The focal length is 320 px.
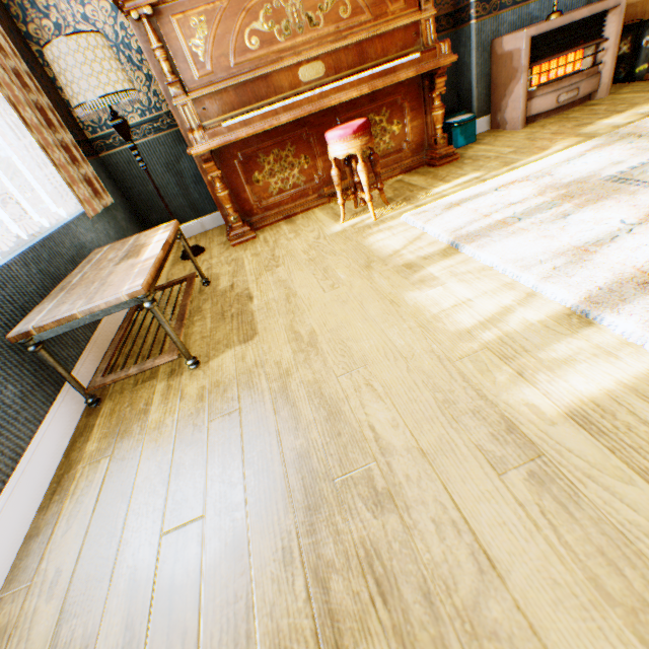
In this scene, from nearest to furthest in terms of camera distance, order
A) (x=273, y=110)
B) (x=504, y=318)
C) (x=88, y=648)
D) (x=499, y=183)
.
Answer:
(x=88, y=648), (x=504, y=318), (x=499, y=183), (x=273, y=110)

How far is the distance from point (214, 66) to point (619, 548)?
147 inches

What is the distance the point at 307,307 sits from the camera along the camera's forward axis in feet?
6.58

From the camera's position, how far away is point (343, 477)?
3.58 ft

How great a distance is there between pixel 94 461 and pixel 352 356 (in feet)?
4.17

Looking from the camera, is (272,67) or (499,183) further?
(272,67)

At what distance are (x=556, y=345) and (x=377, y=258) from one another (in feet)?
4.11

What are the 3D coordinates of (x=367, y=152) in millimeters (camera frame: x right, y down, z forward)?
(468, -1865, 3521)

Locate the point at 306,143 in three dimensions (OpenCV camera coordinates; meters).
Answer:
(-0.18, -1.85, 3.32)

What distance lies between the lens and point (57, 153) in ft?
8.07

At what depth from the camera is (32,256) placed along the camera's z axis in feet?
6.33

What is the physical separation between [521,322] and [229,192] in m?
2.96

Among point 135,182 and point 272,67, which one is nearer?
point 272,67

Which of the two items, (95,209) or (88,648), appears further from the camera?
(95,209)

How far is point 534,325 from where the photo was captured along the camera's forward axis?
1380mm

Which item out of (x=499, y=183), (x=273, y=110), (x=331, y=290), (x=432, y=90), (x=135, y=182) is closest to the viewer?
(x=331, y=290)

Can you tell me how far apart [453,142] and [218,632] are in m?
4.56

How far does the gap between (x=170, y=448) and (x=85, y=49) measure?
295 cm

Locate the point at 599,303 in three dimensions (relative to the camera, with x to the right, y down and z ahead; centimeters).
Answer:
(112, -8, 132)

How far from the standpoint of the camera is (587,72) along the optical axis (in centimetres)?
366

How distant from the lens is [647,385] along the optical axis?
1.04 meters

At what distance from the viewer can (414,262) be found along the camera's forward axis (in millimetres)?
2076

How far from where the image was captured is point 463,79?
397cm
